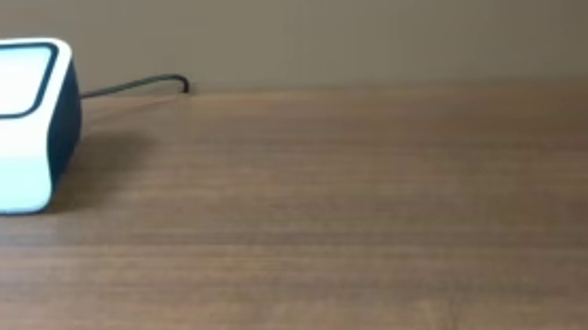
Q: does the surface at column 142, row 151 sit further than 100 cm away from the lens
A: no
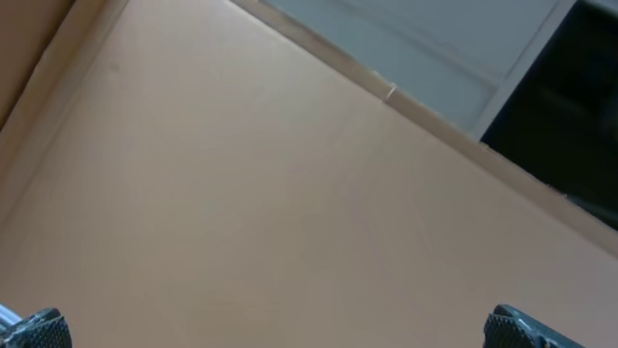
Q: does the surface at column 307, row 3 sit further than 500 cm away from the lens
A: no
